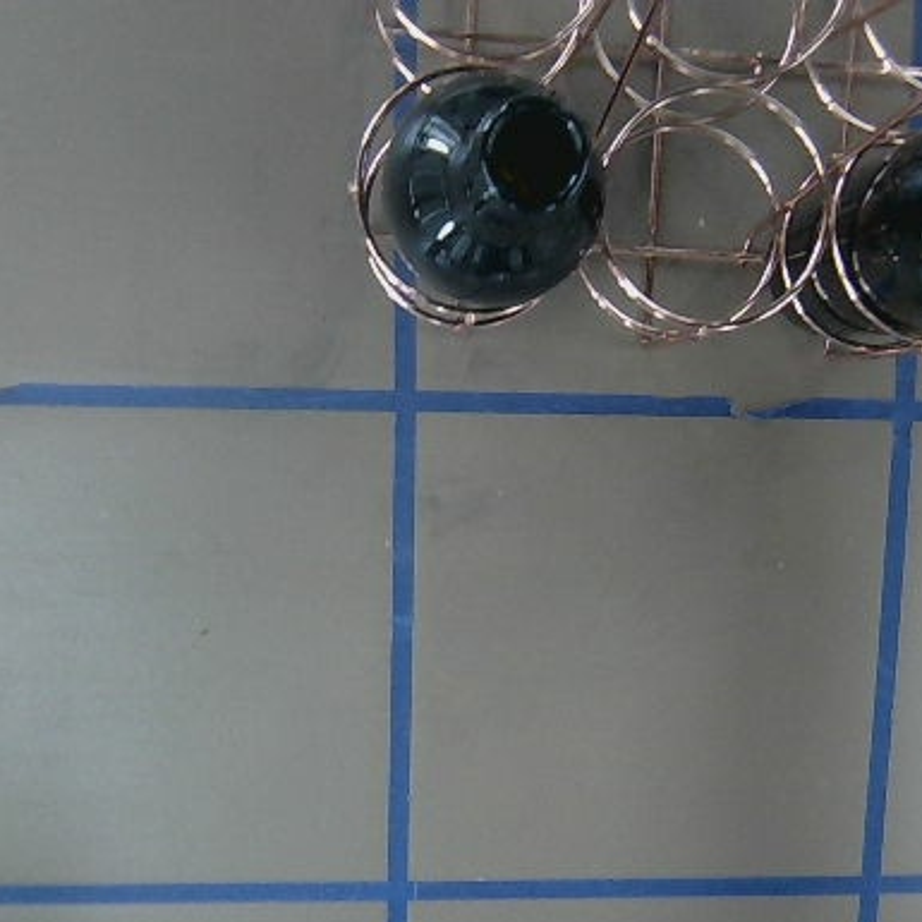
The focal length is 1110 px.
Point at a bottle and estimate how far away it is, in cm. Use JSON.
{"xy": [492, 173], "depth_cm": 25.7}
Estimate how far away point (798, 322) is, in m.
0.513
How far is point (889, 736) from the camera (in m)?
0.548
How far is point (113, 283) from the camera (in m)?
0.494
